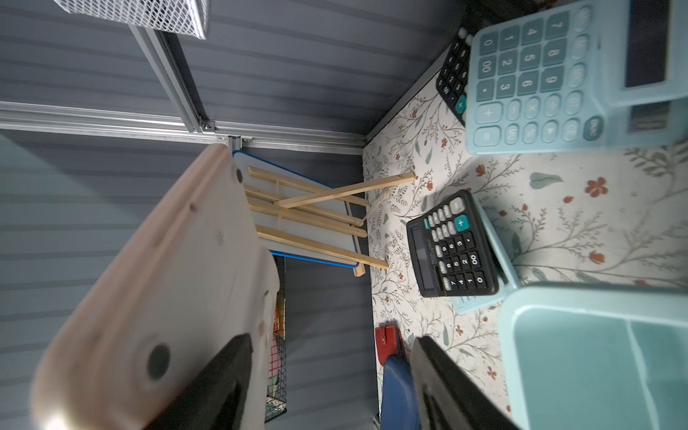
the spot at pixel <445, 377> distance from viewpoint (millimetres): 76
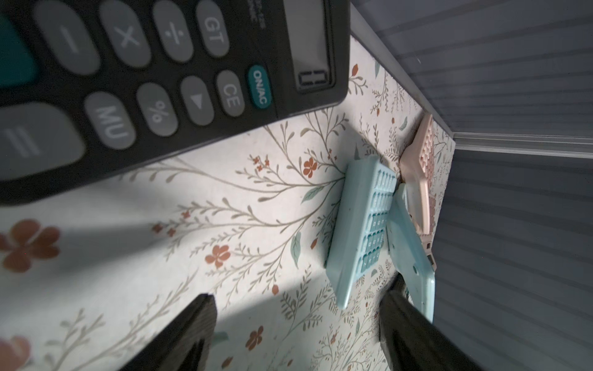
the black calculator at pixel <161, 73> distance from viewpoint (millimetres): 73
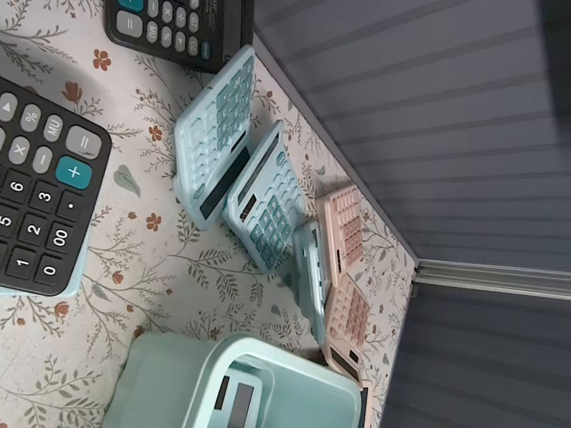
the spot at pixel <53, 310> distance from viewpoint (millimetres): 294
